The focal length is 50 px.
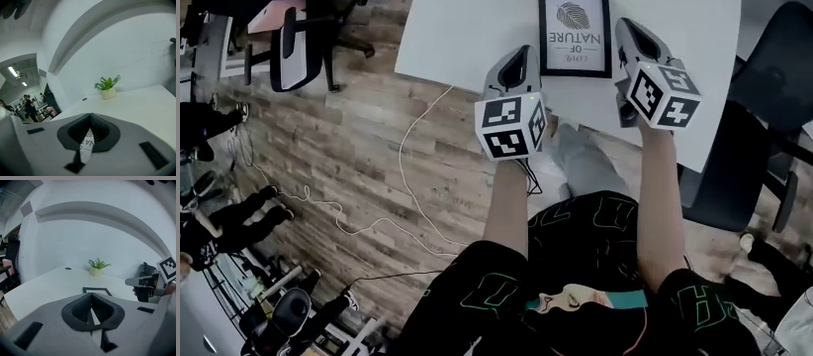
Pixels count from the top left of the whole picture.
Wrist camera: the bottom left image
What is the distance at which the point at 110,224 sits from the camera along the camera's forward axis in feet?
1.516

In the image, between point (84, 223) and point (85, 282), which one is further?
point (84, 223)

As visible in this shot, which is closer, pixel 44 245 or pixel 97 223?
pixel 97 223

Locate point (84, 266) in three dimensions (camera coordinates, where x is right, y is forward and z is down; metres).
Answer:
(-0.040, 0.605, -0.020)

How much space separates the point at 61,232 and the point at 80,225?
0.802 ft

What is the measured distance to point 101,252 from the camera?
1.804 feet

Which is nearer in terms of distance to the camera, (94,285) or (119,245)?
(94,285)

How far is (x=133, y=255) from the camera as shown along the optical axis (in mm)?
511

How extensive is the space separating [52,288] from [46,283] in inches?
2.22

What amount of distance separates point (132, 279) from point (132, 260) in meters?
0.567

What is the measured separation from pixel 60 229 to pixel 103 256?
2.078 ft

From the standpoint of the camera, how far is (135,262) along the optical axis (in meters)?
0.525

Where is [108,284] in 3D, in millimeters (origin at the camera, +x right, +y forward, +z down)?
(161, 393, 135)

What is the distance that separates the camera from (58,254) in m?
0.606

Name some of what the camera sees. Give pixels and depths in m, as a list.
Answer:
- potted plant [97,268]: 0.514 m

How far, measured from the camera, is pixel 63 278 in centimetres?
35.0

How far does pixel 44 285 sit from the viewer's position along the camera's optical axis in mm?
235

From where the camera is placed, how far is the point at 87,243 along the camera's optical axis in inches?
21.40
